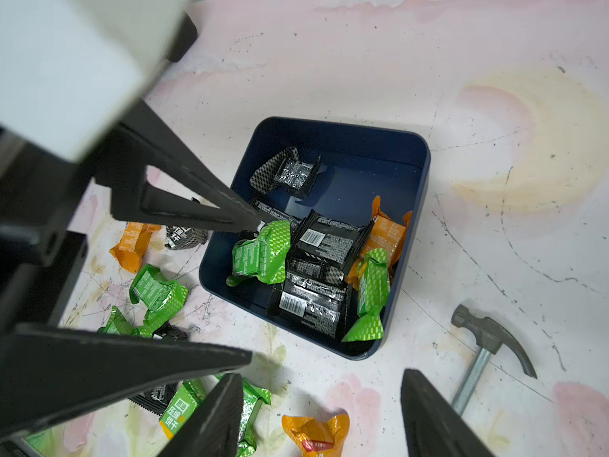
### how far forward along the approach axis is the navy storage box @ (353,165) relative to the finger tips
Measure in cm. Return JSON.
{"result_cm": 24.7}

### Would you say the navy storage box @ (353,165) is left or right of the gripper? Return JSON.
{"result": "right"}

